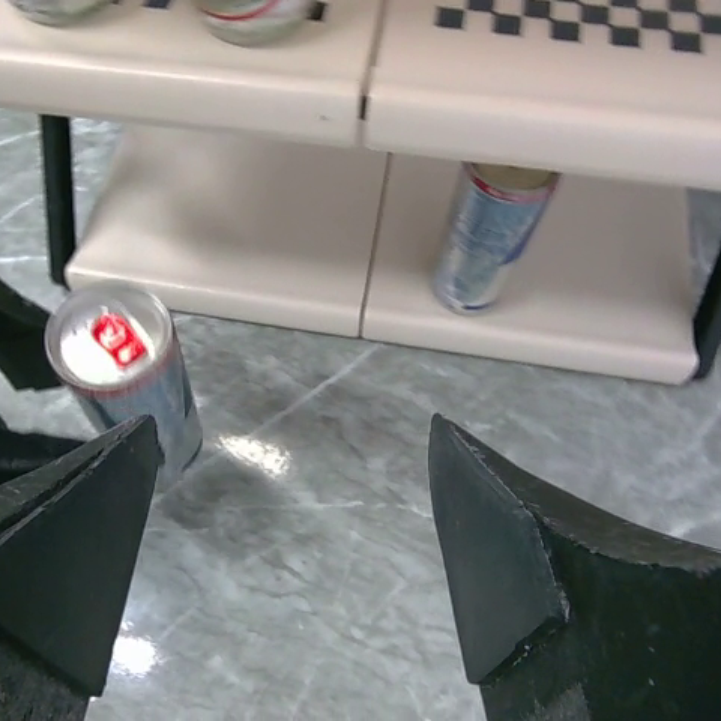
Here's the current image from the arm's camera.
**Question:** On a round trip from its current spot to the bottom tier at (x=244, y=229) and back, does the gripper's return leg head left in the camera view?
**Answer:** No

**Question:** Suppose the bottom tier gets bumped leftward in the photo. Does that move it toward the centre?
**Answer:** No

